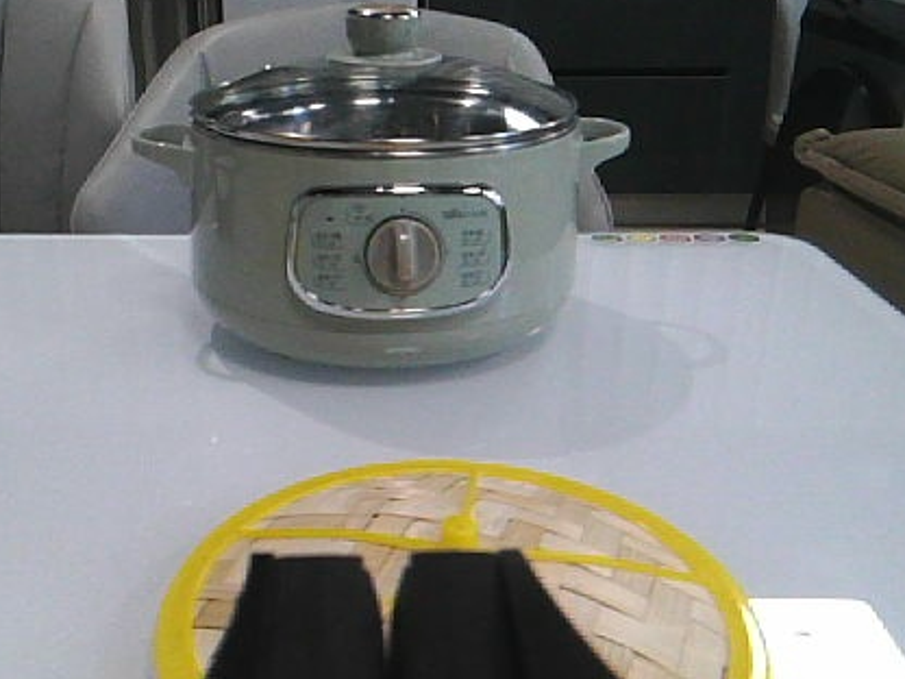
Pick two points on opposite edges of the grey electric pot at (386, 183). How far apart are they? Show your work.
Real span ~ 20.6 cm
Edges: (277, 351), (440, 56)
Span in pixels = sqrt((440 - 277)**2 + (351 - 56)**2) = 337 px
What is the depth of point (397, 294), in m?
0.572
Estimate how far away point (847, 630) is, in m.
0.419
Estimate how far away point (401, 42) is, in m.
0.637
